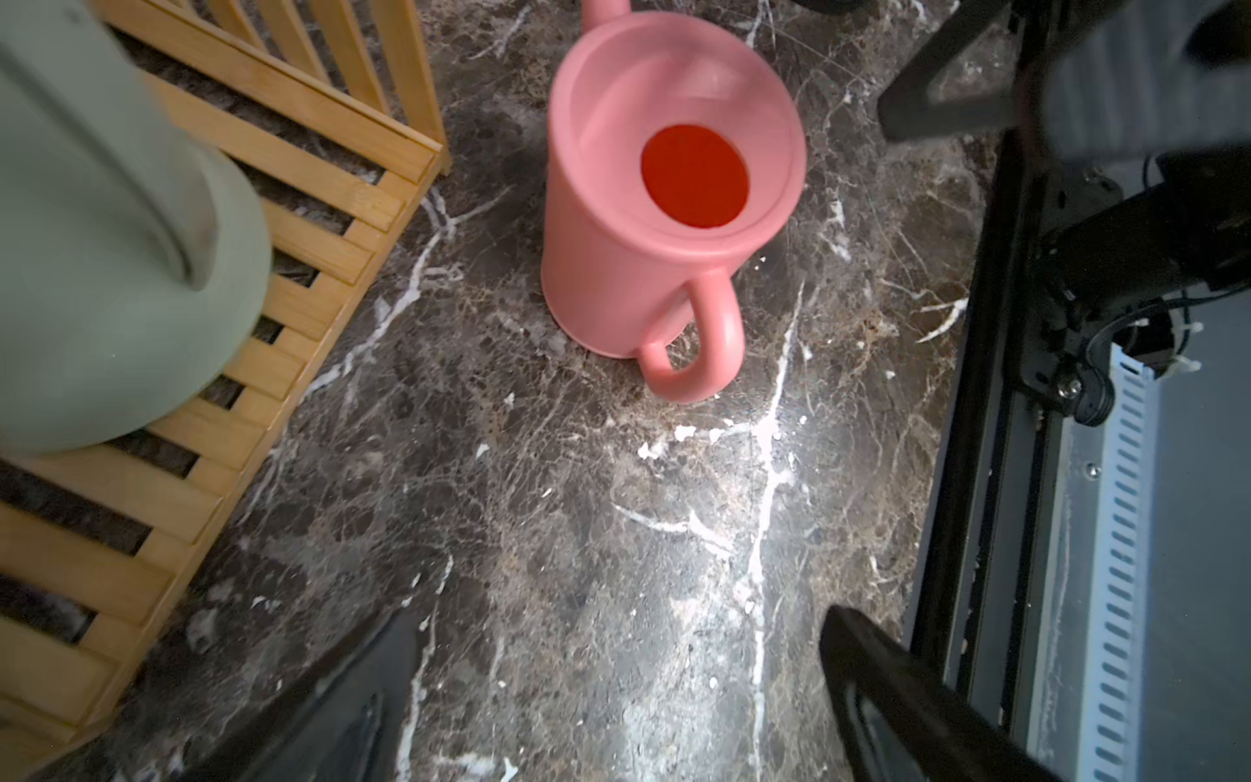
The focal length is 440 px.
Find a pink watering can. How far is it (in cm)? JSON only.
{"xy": [675, 131], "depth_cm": 15.7}
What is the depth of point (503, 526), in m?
0.225
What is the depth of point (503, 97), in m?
0.281
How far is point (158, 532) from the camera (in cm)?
18.4
